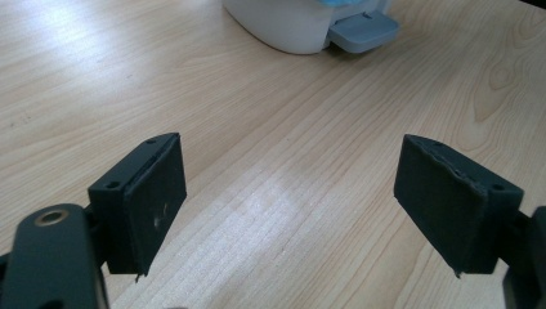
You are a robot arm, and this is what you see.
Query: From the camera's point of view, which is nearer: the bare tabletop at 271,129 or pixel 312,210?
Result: pixel 312,210
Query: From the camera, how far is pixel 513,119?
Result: 24.8 centimetres
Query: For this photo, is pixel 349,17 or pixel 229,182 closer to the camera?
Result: pixel 229,182
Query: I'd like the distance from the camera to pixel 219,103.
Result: 23.6 centimetres
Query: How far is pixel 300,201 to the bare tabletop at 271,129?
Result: 6.5 centimetres
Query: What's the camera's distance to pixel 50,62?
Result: 25.2 centimetres
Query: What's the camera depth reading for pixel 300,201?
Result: 18.7 centimetres
